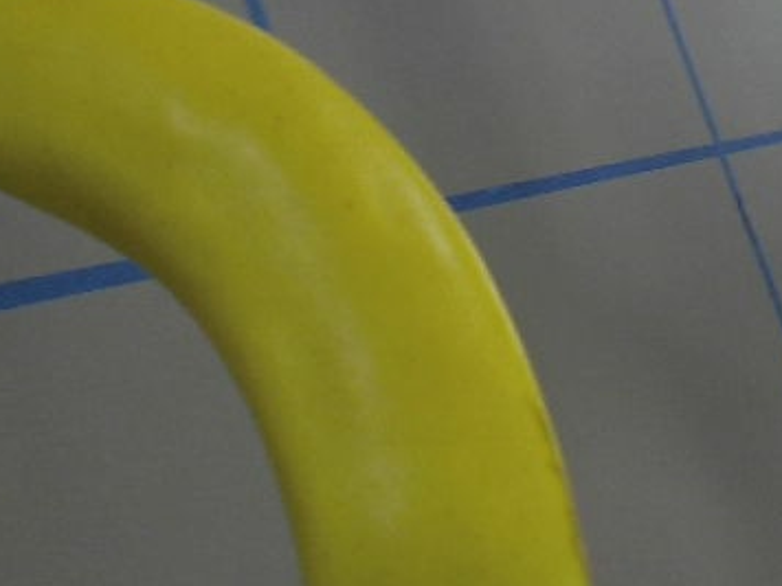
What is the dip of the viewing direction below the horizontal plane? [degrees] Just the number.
47
